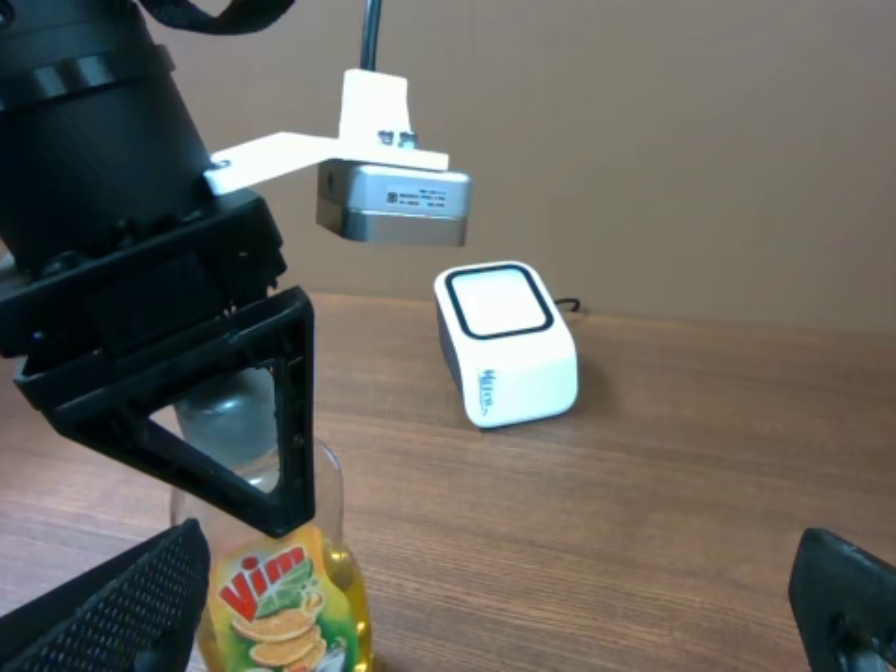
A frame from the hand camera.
Query: In this picture, the bottle at (284, 624) is left of the gripper or right?
Result: Left.
Query: Please report the distance between the lens and the bottle at (284, 624). In cm, please.
Result: 21.3 centimeters.
Query: vertical gripper-frame offset to the bottle at (284, 624), in cm?
Result: Down by 11.1 centimeters.
